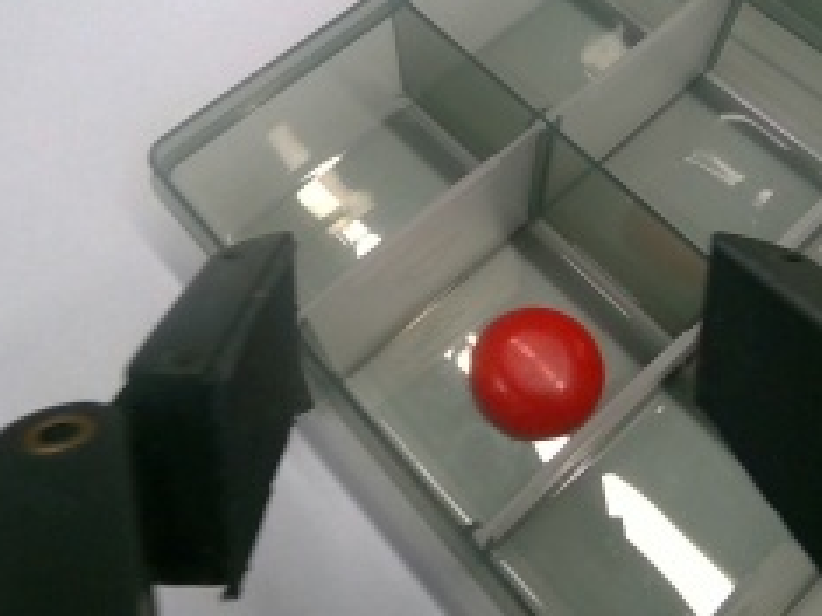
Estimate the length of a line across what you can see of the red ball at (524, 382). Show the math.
True size ≈ 3.0 cm
Opposite edges: (487, 420), (583, 324)
Size in the image = √((583 − 487)² + (420 − 324)²) = 136 px
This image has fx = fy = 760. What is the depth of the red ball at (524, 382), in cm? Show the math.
Distance from the camera = focal length × true size ÷ size in the image = 760 × 3.0 ÷ 136 = 16.8 cm
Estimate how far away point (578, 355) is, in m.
0.16
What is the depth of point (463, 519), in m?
0.16
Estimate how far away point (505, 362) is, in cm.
16.1
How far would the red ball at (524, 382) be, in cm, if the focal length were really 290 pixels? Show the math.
Distance from the camera = focal length × true size ÷ size in the image = 290 × 3.0 ÷ 136 = 6.4 cm
